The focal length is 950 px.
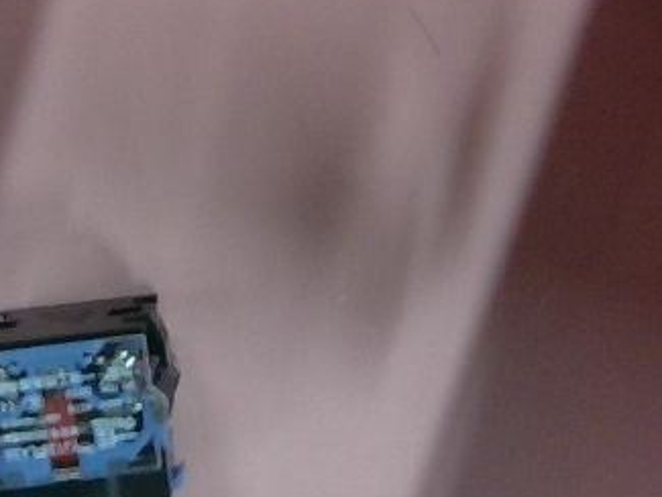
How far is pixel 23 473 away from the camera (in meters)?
0.156

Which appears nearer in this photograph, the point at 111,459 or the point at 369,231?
the point at 111,459

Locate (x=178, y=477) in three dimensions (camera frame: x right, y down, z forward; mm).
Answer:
(-27, 41, 170)

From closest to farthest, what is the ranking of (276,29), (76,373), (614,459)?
(76,373) < (276,29) < (614,459)

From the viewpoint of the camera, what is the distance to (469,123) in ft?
0.604

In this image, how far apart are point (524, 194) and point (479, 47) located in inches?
1.19

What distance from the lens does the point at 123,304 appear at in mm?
176

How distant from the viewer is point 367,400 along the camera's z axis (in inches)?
7.61

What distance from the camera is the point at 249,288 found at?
18.6 centimetres

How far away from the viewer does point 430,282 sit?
190 millimetres

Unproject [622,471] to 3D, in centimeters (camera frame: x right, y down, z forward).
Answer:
(6.1, 4.6, 20.3)

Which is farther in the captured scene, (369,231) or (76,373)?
(369,231)

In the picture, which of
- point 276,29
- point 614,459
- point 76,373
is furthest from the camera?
point 614,459

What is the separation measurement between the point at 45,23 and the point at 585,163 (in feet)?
0.351

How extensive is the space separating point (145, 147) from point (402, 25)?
0.054 m

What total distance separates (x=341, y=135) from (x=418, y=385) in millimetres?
53

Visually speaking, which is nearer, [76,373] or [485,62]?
[76,373]

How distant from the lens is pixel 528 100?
7.26 inches

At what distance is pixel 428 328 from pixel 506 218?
2.7 cm

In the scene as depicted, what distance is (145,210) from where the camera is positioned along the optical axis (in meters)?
0.180

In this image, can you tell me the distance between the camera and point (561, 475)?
0.202 metres

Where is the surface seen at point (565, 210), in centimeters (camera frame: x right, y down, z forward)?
(4.6, -0.8, 19.0)

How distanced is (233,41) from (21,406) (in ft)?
0.248
